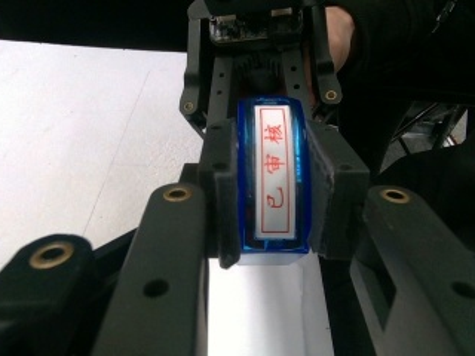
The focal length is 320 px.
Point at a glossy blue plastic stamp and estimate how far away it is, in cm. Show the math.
Pixel: (273, 155)
Endpoints: (272, 96), (275, 263)
Apparent span = √((275 - 272)² + (263 - 96)²) = 167 px
Real span ≈ 5.7 cm
Depth = focal length · real span / apparent span = 320 · 5.7 / 167 = 10.9 cm
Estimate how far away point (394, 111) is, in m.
0.381
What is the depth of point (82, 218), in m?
0.282
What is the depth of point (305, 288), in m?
0.254
